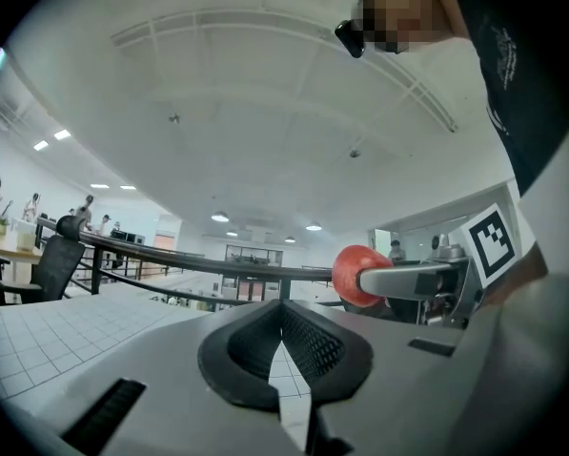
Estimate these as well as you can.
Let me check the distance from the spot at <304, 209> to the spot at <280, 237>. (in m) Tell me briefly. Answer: It's about 1.70 metres.
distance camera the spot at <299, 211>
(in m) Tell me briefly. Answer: Looks like 5.39 metres.
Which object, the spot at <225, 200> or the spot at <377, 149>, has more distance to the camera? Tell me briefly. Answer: The spot at <225, 200> is further.
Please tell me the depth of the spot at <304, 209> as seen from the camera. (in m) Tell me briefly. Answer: 5.25 metres or so.
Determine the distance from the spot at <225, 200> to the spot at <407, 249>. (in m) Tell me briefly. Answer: That's roughly 6.63 metres.
